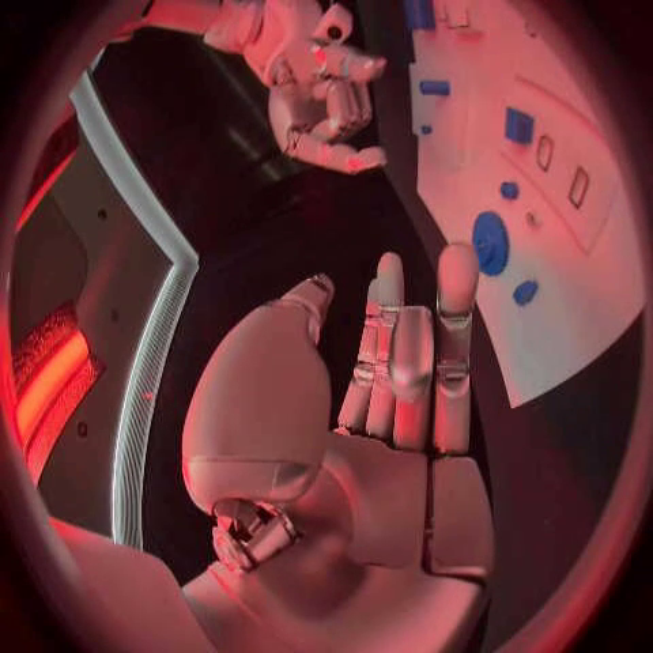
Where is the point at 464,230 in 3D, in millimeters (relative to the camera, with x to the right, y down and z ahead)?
(185, -104, 198)

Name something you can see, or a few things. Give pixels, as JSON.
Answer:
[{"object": "disc", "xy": [490, 244]}]

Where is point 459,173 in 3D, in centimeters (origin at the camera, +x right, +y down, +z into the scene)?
(16.6, -15.5, 16.8)

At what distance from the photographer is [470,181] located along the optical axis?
154mm

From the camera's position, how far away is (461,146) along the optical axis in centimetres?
14.2

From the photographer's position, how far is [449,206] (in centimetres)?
21.6

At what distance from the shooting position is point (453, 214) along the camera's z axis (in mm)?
212

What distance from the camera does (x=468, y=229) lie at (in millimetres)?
187

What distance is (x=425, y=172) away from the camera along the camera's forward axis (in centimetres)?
24.9

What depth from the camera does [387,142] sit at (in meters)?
0.367

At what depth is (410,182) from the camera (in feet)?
1.067
